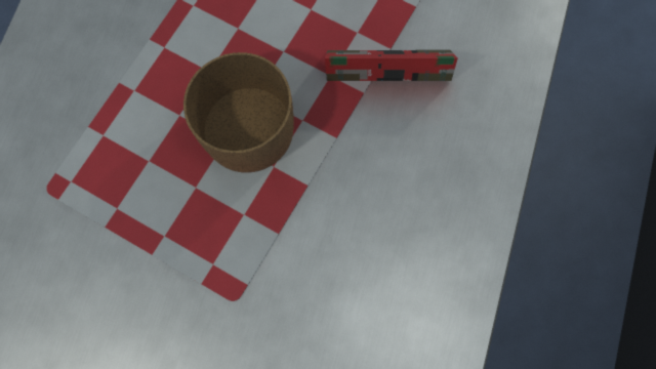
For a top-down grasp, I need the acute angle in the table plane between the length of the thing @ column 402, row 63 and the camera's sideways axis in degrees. 1
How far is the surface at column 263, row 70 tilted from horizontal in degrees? 88
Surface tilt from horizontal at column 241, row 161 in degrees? 87
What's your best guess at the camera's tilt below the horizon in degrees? 73
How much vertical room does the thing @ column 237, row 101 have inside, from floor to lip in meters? 0.069
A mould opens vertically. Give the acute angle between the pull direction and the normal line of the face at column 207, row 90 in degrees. 86
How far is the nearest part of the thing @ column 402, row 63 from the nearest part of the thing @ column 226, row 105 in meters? 0.046
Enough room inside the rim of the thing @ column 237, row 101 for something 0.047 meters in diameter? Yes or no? Yes
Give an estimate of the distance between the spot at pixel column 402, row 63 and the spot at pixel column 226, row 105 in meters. 0.186
